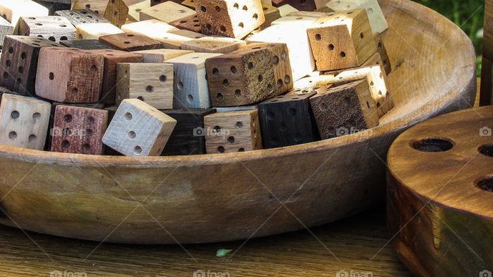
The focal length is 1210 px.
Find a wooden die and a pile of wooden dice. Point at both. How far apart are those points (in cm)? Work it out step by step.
Wooden die: pixel (138, 129), depth ≈ 48.5 cm
Pile of wooden dice: pixel (152, 64), depth ≈ 51.8 cm
Difference in the image plane ≈ 2.6 cm
Depth difference = 51.8 - 48.5 = 3.3 cm
Distance = √(difference in the image plane² + depth difference²) = √(2.6² + 3.3²) = 4.2 cm
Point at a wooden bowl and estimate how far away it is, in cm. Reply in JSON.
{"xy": [202, 176], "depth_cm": 45.4}
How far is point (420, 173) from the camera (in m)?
0.447
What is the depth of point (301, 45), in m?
0.567
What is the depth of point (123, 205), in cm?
46.1
